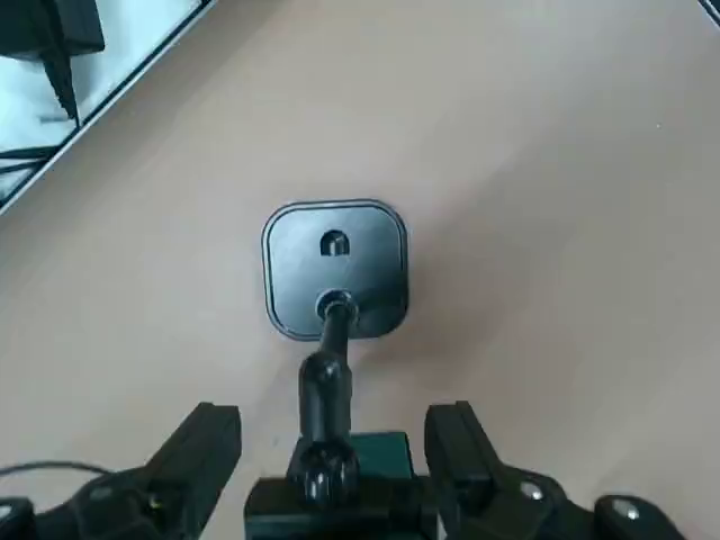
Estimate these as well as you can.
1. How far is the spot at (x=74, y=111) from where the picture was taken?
37.2 cm.
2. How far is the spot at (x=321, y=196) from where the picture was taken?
39.0 cm.
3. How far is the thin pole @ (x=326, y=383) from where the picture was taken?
18.2 cm.
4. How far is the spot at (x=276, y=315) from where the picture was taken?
38.4 cm.
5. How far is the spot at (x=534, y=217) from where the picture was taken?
39.5 cm.
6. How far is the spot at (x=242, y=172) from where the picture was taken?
38.6 cm.
